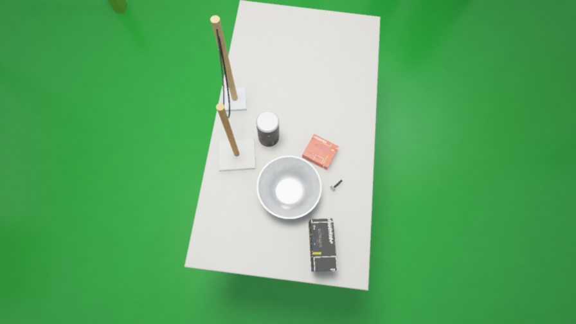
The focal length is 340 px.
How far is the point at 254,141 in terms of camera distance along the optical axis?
1045 mm

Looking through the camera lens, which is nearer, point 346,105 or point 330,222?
point 330,222

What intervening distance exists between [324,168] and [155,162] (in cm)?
106.7

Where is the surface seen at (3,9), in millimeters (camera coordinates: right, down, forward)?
(-1694, -905, 2007)

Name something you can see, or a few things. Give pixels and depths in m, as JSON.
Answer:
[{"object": "bowl", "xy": [288, 187], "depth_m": 1.012}, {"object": "can", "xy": [267, 128], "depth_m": 0.942}, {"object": "box", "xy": [322, 245], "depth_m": 0.893}]

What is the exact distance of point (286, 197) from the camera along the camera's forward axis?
39.47 inches

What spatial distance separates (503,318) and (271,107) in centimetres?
145.1

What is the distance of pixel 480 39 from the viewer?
6.671ft

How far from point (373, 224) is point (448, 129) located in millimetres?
686

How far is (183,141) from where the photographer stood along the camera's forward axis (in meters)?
1.779

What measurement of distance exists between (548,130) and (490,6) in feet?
2.803

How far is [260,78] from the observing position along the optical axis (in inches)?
44.50

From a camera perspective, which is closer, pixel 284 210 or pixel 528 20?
pixel 284 210

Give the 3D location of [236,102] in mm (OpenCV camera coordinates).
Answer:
(-166, -191, 1084)

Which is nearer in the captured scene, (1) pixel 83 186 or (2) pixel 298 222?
(2) pixel 298 222

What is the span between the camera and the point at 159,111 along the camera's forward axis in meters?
1.828

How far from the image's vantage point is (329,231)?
2.971 feet

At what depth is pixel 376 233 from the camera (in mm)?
1655
